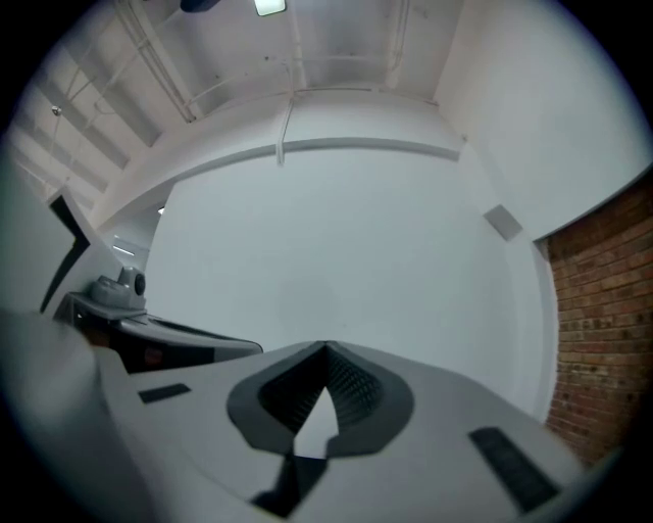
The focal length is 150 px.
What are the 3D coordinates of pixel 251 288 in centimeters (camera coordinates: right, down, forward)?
(-32.6, 10.6, 62.2)

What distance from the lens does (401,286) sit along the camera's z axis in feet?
1.912

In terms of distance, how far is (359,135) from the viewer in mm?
786

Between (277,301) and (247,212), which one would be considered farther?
(247,212)

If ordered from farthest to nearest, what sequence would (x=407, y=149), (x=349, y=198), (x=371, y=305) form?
(x=407, y=149), (x=349, y=198), (x=371, y=305)

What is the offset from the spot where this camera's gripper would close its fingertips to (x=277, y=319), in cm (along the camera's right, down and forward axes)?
(-19.3, 16.8, 47.4)

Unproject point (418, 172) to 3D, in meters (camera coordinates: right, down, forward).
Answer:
(0.535, -0.536, 0.745)

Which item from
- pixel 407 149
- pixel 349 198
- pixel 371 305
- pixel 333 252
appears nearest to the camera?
pixel 371 305

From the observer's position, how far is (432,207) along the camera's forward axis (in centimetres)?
67.4

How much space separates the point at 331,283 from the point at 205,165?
1.263 m

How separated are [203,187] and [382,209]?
3.802 feet

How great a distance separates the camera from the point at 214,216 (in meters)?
0.749

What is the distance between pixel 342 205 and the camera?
70.1 cm

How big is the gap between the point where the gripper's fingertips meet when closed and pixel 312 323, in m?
0.496

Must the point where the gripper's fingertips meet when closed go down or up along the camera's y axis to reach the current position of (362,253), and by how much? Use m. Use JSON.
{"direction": "up", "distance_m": 0.095}

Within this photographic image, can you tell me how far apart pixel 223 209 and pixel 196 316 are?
586mm

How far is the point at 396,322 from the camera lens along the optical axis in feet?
1.795

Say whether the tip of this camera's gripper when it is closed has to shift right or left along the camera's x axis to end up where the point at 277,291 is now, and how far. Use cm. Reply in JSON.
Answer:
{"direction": "left", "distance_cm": 19.9}

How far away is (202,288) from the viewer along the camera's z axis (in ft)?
2.094

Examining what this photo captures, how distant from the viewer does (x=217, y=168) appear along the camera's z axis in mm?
878

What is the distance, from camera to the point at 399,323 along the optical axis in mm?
545

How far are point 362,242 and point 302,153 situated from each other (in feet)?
2.267

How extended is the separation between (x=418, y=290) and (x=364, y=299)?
9.11 inches

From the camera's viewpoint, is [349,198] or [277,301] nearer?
[277,301]

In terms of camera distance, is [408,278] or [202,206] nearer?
[408,278]

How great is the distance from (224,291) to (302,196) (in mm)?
588

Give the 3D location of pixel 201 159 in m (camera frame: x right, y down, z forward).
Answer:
(-0.991, -0.821, 0.876)
